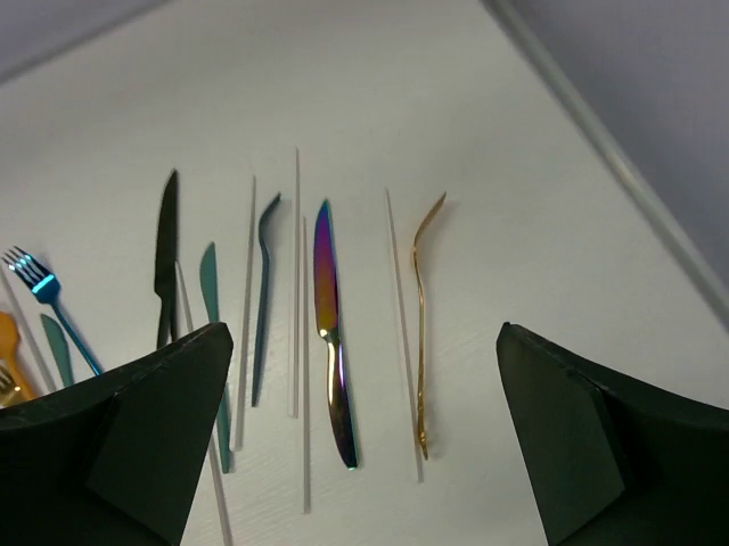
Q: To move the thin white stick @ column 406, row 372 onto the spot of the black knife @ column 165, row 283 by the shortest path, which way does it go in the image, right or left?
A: Left
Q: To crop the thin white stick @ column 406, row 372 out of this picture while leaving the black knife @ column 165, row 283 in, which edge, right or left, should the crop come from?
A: Right
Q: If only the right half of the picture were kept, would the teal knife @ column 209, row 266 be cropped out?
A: Yes
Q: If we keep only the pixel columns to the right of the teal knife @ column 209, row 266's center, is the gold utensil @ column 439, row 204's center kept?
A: Yes
